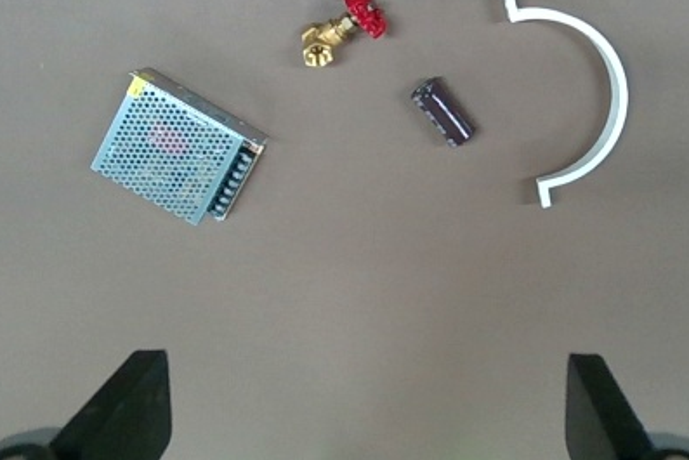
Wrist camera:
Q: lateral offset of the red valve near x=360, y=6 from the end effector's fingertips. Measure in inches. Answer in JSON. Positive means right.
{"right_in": -1.3}
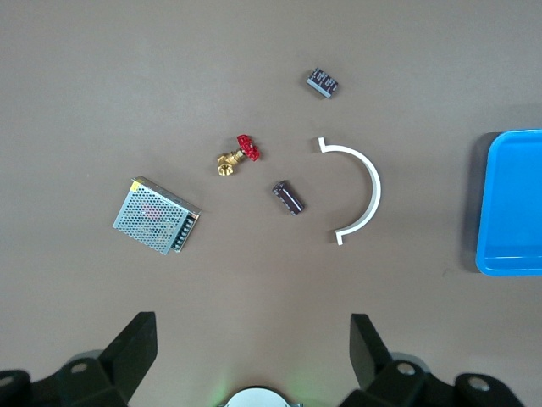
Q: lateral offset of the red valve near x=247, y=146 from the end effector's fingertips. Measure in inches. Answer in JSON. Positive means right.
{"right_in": -1.3}
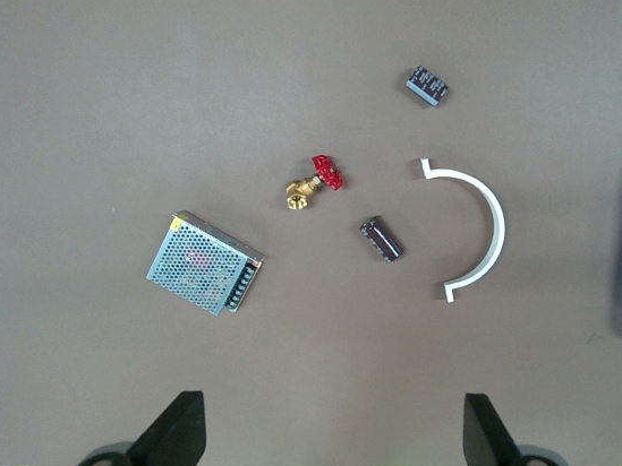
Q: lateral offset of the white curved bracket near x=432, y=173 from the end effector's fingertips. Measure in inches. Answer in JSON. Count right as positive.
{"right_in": 4.0}
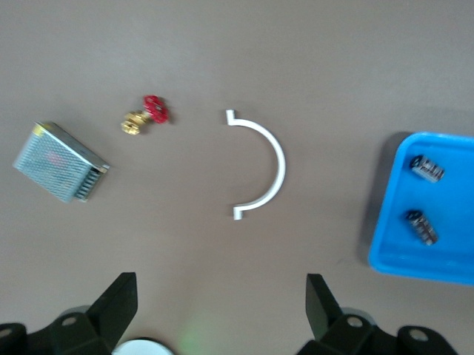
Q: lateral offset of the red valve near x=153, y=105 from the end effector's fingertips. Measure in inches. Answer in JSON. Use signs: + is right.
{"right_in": -5.1}
